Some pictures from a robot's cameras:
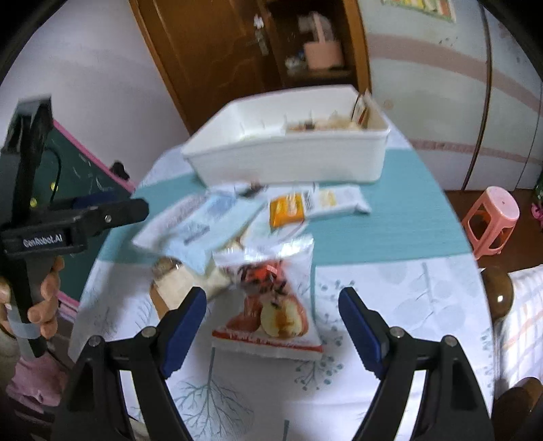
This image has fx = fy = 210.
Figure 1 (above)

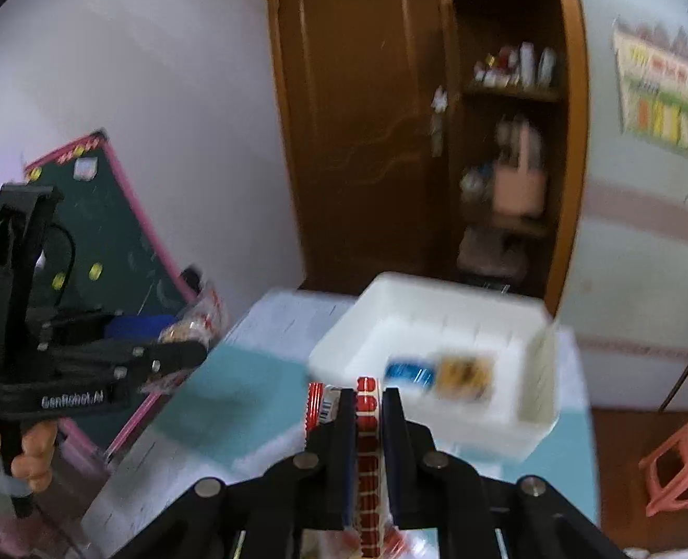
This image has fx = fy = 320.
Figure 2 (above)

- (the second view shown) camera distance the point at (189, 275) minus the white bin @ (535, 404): 458 mm
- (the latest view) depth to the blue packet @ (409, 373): 449 mm
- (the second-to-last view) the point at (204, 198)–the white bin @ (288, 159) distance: 131 mm
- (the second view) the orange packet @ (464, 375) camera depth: 396 mm
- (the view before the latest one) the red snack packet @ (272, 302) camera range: 152 mm
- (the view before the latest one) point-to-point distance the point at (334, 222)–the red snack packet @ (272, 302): 137 mm
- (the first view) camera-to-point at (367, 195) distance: 257 mm
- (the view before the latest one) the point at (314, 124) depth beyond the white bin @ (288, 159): 64 mm
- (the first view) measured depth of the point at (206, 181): 334 mm
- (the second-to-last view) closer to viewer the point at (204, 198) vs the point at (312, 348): the point at (312, 348)
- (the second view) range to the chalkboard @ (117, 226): 664 mm
